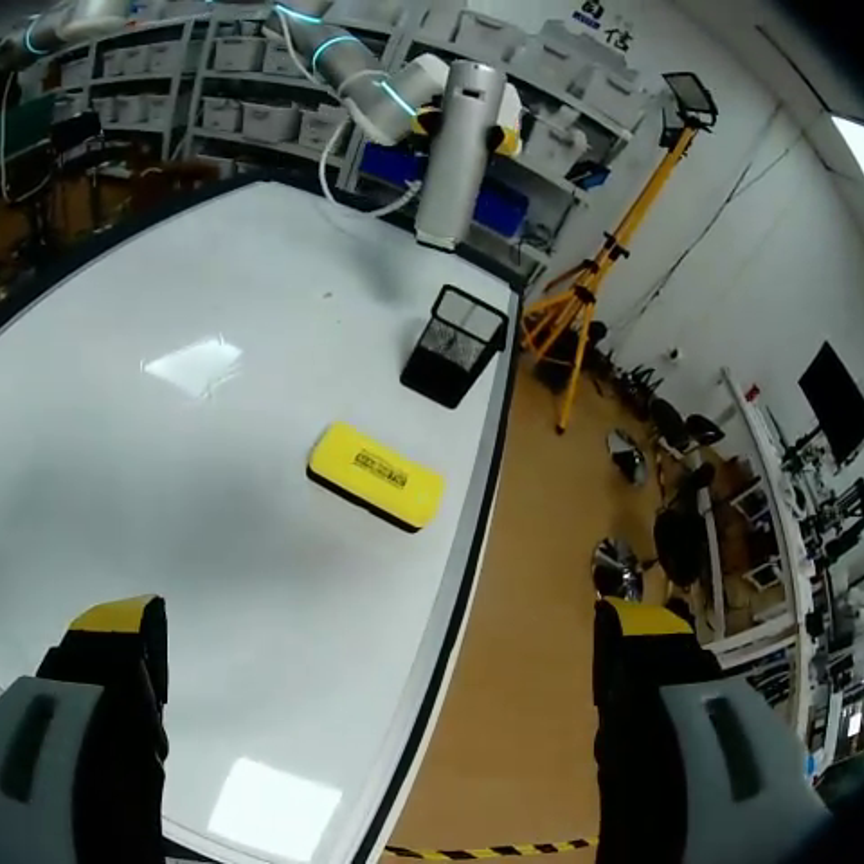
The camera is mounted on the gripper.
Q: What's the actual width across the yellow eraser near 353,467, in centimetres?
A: 5.4 cm
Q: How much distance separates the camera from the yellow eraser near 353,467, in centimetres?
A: 30.7 cm
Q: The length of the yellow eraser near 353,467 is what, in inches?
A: 4.3 in
